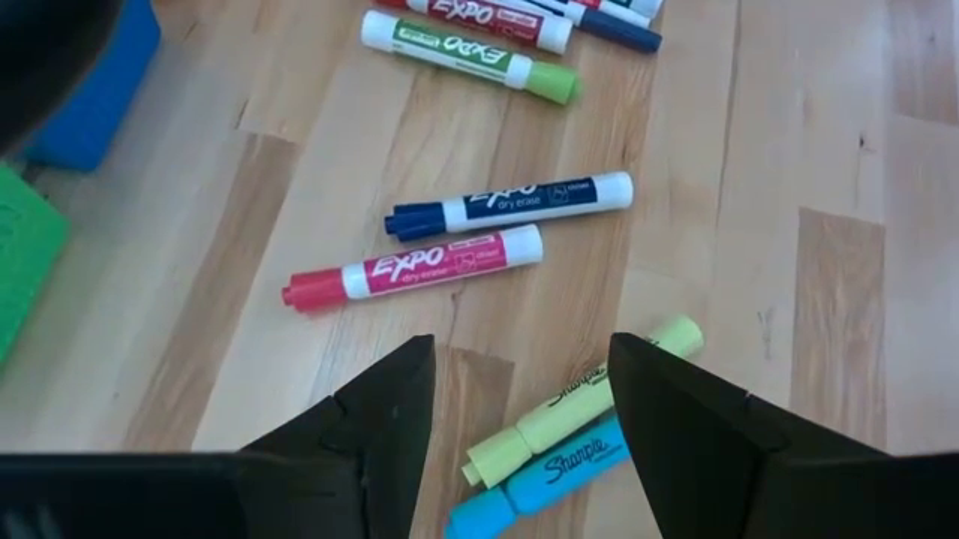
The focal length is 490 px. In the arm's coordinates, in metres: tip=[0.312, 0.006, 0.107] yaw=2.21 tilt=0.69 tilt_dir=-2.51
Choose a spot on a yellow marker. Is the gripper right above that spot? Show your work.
Yellow marker: pixel (583, 403)
Going straight down, the gripper lands at: (505, 402)
Error right in the image ≈ 0.032 m
Error up in the image ≈ -0.002 m
Image right, in the arm's axes = (cos(yaw), sin(yaw)) = (cos(2.21), sin(2.21)) = (-0.597, 0.803)
Image up, in the arm's axes = (-sin(yaw), cos(yaw)) = (-0.803, -0.597)
Move = error right × image right + error up × image up = 0.032 × (-0.597, 0.803) + (-0.002) × (-0.803, -0.597) = (-0.017, 0.027) m
Target = tip + move = (0.312, 0.006) + (-0.017, 0.027) = (0.295, 0.033) m
Length of the move = √((-0.017)² + 0.027²) = 0.032 m
Lined up (within 0.02 m)? 0.032 ≥ 0.02, so no
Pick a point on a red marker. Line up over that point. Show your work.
Red marker: pixel (417, 268)
Going straight down, the gripper lands at: (505, 402)
Error right in the image ≈ -0.040 m
Error up in the image ≈ 0.057 m
Image right, in the arm's axes = (cos(yaw), sin(yaw)) = (cos(2.21), sin(2.21)) = (-0.597, 0.803)
Image up, in the arm's axes = (-sin(yaw), cos(yaw)) = (-0.803, -0.597)
Move = error right × image right + error up × image up = -0.040 × (-0.597, 0.803) + 0.057 × (-0.803, -0.597) = (-0.022, -0.066) m
Target = tip + move = (0.312, 0.006) + (-0.022, -0.066) = (0.290, -0.060) m
Length of the move = √((-0.022)² + (-0.066)²) = 0.070 m
Lined up to begin with (within 0.02 m)? 0.070 ≥ 0.02, so no
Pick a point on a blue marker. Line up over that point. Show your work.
Blue marker: pixel (510, 201)
Going straight down, the gripper lands at: (505, 402)
Error right in the image ≈ 0.003 m
Error up in the image ≈ 0.091 m
Image right, in the arm's axes = (cos(yaw), sin(yaw)) = (cos(2.21), sin(2.21)) = (-0.597, 0.803)
Image up, in the arm's axes = (-sin(yaw), cos(yaw)) = (-0.803, -0.597)
Move = error right × image right + error up × image up = 0.003 × (-0.597, 0.803) + 0.091 × (-0.803, -0.597) = (-0.075, -0.052) m
Target = tip + move = (0.312, 0.006) + (-0.075, -0.052) = (0.237, -0.046) m
Length of the move = √((-0.075)² + (-0.052)²) = 0.091 m
Lined up to begin with (within 0.02 m)? 0.091 ≥ 0.02, so no
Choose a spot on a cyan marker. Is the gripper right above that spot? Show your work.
Cyan marker: pixel (535, 478)
Going straight down, the gripper lands at: (505, 402)
Error right in the image ≈ 0.011 m
Error up in the image ≈ -0.032 m
Image right, in the arm's axes = (cos(yaw), sin(yaw)) = (cos(2.21), sin(2.21)) = (-0.597, 0.803)
Image up, in the arm's axes = (-sin(yaw), cos(yaw)) = (-0.803, -0.597)
Move = error right × image right + error up × image up = 0.011 × (-0.597, 0.803) + (-0.032) × (-0.803, -0.597) = (0.019, 0.028) m
Target = tip + move = (0.312, 0.006) + (0.019, 0.028) = (0.331, 0.034) m
Length of the move = √(0.019² + 0.028²) = 0.034 m
Lined up (within 0.02 m)? 0.034 ≥ 0.02, so no
